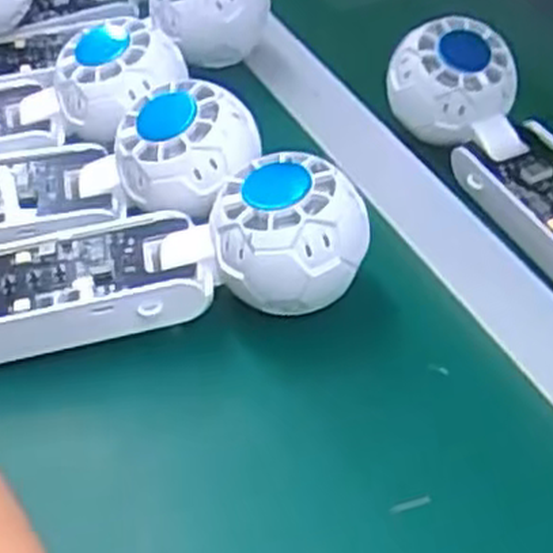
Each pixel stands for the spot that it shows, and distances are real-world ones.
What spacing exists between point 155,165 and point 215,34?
0.124 metres

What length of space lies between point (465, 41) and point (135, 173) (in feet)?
0.612

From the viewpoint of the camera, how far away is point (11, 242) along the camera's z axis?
0.378 metres

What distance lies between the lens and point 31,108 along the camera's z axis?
0.440m

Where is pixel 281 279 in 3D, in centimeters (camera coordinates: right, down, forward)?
(0.2, 0.1, 34.5)

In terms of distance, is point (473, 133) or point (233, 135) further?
point (473, 133)

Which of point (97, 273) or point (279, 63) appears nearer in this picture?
point (97, 273)

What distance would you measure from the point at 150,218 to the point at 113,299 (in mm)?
46

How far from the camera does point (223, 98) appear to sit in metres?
0.392

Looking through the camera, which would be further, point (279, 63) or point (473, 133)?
point (279, 63)

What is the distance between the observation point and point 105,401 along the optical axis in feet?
1.187

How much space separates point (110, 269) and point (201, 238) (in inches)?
1.48

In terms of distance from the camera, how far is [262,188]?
13.84 inches

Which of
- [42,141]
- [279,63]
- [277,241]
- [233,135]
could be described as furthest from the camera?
[279,63]

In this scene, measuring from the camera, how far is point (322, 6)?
687mm

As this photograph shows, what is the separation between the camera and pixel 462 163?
44.5 centimetres

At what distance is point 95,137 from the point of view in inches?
16.56

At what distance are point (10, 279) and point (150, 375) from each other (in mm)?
67

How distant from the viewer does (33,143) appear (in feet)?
1.380

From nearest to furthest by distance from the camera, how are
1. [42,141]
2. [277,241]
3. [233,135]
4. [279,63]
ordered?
[277,241]
[233,135]
[42,141]
[279,63]

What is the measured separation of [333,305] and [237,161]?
7.3 cm

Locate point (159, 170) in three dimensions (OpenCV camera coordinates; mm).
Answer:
(-48, -44, 378)

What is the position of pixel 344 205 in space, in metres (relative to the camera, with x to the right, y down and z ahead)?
(0.026, -0.027, 0.347)
